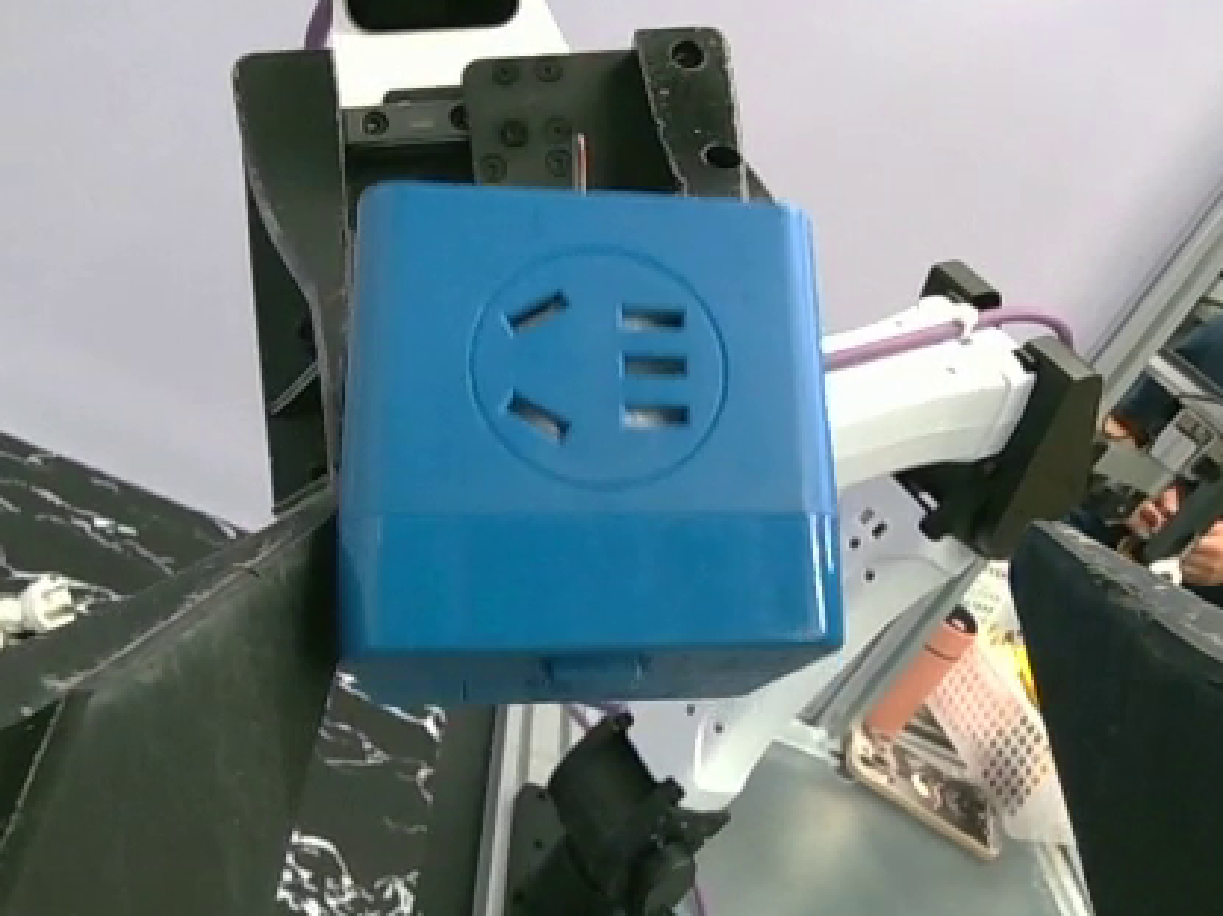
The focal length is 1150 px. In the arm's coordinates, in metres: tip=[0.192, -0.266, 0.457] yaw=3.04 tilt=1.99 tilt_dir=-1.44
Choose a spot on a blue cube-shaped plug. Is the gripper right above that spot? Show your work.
Blue cube-shaped plug: at (593, 513)
Where the gripper would land: below the image
Offset right in the image ≈ -0.016 m
Offset up in the image ≈ -0.018 m (as if seen from straight overhead; perspective puts the point's pixel above the landing spot)
Image right, in the arm's axes = (cos(yaw), sin(yaw)) = (cos(3.04), sin(3.04)) = (-0.995, 0.101)
Image up, in the arm's axes = (-sin(yaw), cos(yaw)) = (-0.101, -0.995)
Move = offset right × image right + offset up × image up = -0.016 × (-0.995, 0.101) + (-0.018) × (-0.101, -0.995) = (0.018, 0.016) m
New position = tip + move = (0.192, -0.266) + (0.018, 0.016) = (0.210, -0.250) m
Length of the move = √(0.018² + 0.016²) = 0.024 m
Lined up (within 0.02 m)? 0.024 ≥ 0.02, so no
